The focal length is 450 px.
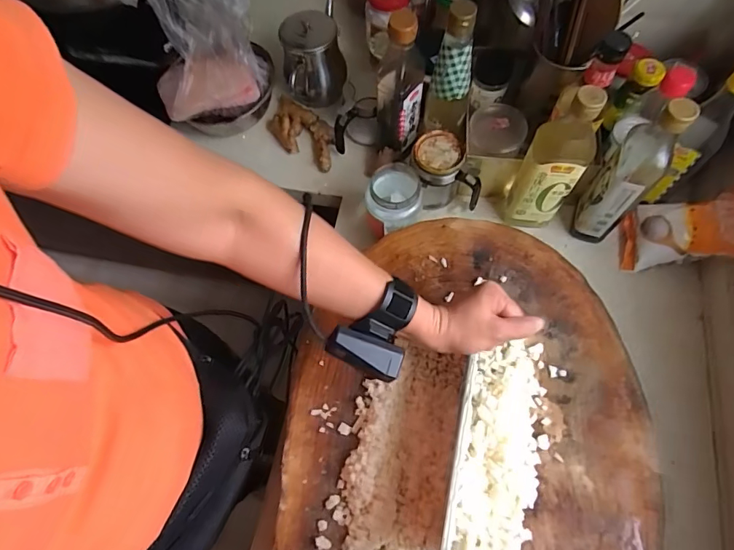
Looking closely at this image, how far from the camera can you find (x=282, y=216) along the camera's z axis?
1.190 ft

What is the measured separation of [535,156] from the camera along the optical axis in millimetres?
549

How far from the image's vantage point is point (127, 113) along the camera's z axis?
274mm

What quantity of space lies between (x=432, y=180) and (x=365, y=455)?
37.1cm

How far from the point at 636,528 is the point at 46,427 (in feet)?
1.716

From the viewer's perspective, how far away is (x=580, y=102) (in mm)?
467

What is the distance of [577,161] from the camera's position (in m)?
0.529

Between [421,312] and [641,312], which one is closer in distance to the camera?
[421,312]

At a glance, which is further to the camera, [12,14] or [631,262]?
[631,262]

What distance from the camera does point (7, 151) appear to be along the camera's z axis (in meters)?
0.202

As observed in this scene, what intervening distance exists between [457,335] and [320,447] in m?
0.201

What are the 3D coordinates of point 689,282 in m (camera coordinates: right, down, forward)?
(0.456, 0.011, 0.632)

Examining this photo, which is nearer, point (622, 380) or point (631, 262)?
point (622, 380)

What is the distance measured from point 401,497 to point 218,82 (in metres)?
0.610

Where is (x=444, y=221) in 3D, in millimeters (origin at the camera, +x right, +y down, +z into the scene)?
(104, -71, 596)

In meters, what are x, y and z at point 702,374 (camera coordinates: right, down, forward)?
(0.445, 0.132, 0.592)

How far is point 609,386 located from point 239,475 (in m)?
0.422

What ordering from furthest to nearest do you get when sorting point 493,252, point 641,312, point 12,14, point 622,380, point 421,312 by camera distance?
1. point 641,312
2. point 493,252
3. point 622,380
4. point 421,312
5. point 12,14

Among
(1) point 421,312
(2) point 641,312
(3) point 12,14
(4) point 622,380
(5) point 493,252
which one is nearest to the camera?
(3) point 12,14

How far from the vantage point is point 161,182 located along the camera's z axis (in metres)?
0.280

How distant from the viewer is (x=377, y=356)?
0.407m

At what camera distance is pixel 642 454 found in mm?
479

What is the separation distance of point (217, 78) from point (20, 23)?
49.3cm
